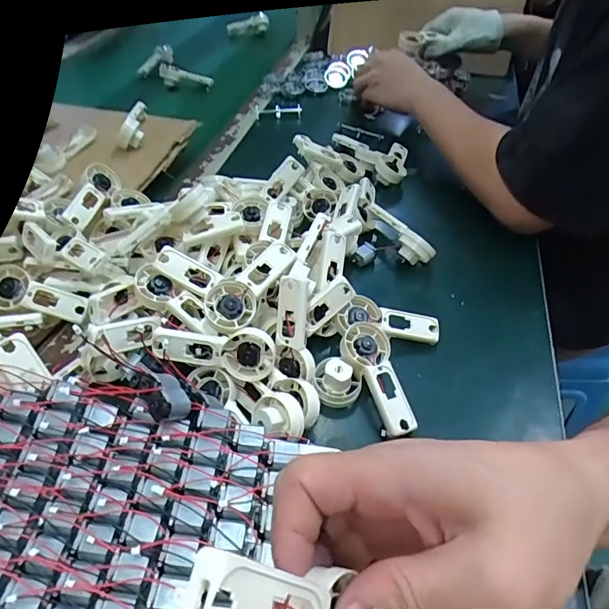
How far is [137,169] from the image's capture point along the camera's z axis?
55.1cm

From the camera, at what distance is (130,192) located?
492 millimetres

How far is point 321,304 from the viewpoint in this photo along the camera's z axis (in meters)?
0.38

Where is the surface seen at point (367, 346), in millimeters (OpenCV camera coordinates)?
(51, 34, 366)

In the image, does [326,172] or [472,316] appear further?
[326,172]

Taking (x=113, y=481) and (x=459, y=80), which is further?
(x=459, y=80)

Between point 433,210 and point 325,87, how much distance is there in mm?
342

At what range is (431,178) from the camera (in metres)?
0.60

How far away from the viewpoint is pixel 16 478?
26.2 cm

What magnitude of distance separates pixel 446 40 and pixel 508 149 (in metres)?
0.29

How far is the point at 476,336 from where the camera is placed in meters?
0.43

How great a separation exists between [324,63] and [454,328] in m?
0.59

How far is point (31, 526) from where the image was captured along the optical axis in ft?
0.81

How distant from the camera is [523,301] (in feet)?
1.44

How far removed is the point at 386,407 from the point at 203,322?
15.7 centimetres

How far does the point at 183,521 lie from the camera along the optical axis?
0.830 ft

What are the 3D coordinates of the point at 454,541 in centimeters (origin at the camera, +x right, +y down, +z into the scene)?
(5.3, 8.4, 16.1)

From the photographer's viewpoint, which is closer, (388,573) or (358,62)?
(388,573)

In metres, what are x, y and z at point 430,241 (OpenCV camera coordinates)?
(0.127, -0.064, 0.456)

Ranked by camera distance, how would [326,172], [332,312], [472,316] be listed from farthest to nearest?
[326,172] > [472,316] > [332,312]

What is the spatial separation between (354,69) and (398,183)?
29.6 centimetres

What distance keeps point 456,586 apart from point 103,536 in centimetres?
19.2

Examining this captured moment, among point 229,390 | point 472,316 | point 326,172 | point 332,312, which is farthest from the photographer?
point 326,172
